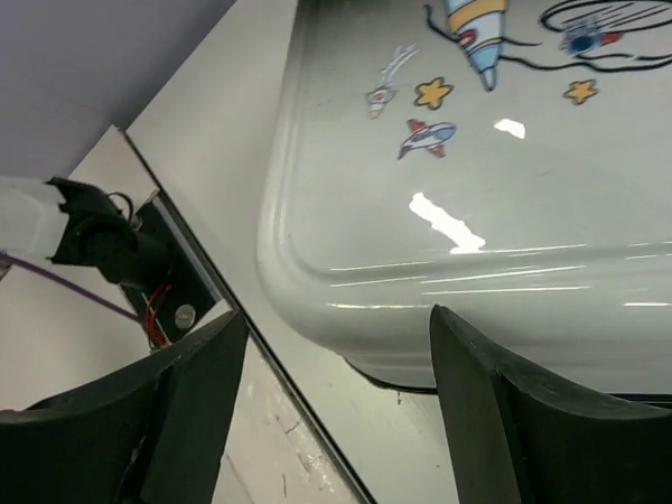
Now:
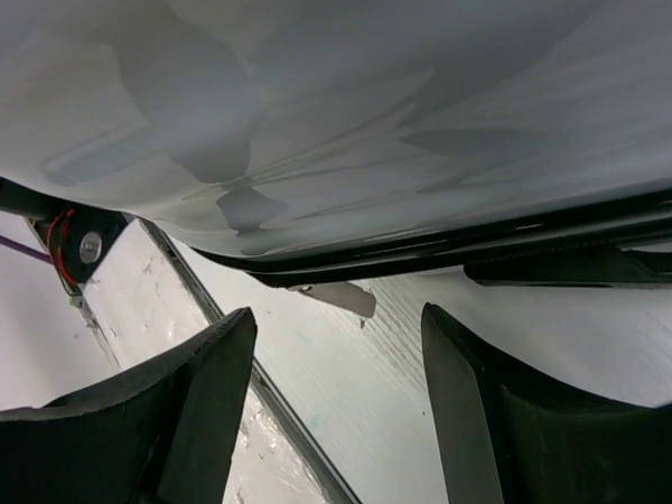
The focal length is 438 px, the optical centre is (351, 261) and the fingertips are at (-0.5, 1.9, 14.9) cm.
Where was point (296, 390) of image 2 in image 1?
[347, 443]
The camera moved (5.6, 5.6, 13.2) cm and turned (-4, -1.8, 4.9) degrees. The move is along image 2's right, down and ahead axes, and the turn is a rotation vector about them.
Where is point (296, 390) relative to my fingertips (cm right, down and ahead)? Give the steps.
Match in image 1: (347, 443)
Lens distortion: small
Corrected for the turn = (347, 443) rotated by (4, 1.8, -4.9) degrees = (375, 407)
Disparity in x = 375 - 296 = 79 px
Pixels from centre = 375 - 351 = 24 px
Depth = (focal length * move right - pixels from centre * move ahead) / disparity = (438 * 5.6 - 24 * 13.2) / 79 = (2452.8 - 316.8) / 79 = 2136 / 79 = 27.0 cm
Right of the camera = (x - centre x) * depth / focal length = (296 - 351) * 27.0 / 438 = -3.4 cm
Down from the camera = (y - centre y) * depth / focal length = (390 - 261) * 27.0 / 438 = 8.0 cm
From the fingertips = (right, down, depth) - fingertips = (-3.4, 8.0, 27.0) - (-0.5, 1.9, 14.9) = (-2.9, 6.1, 12.1) cm
Would closing now pinch that exact spot? no
